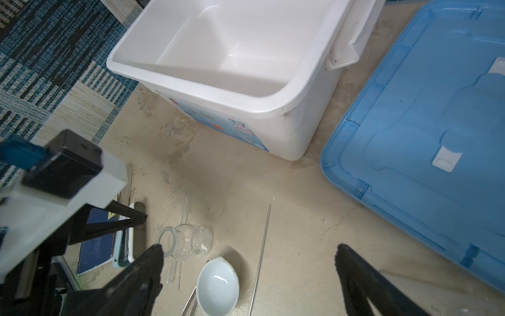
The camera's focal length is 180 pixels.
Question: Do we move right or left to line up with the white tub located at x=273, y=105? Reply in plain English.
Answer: The white tub located at x=273, y=105 lies to the gripper's right.

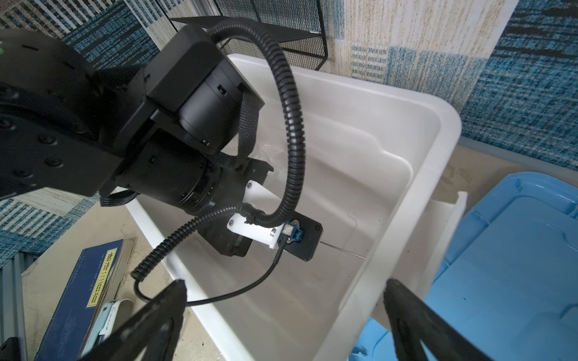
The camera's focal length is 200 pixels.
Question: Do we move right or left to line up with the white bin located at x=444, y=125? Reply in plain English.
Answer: The white bin located at x=444, y=125 lies to the gripper's right.

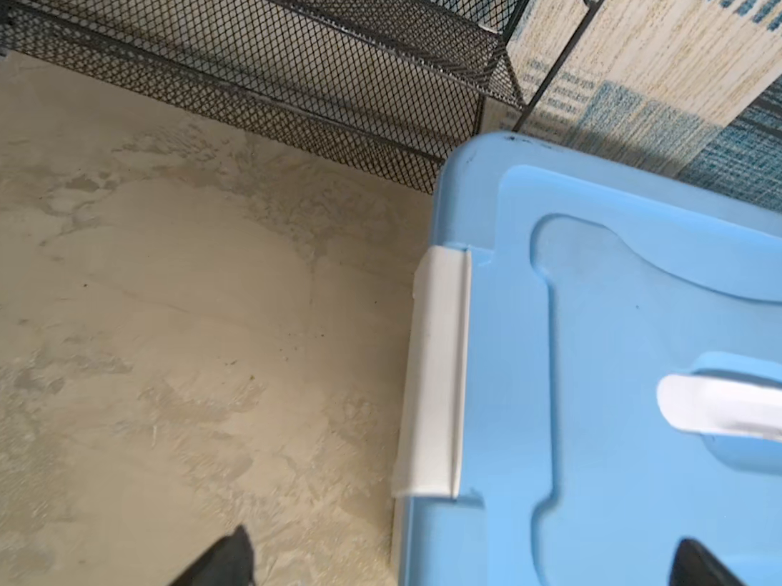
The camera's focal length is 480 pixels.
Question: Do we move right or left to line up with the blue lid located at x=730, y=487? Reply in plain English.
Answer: The blue lid located at x=730, y=487 lies to the gripper's right.

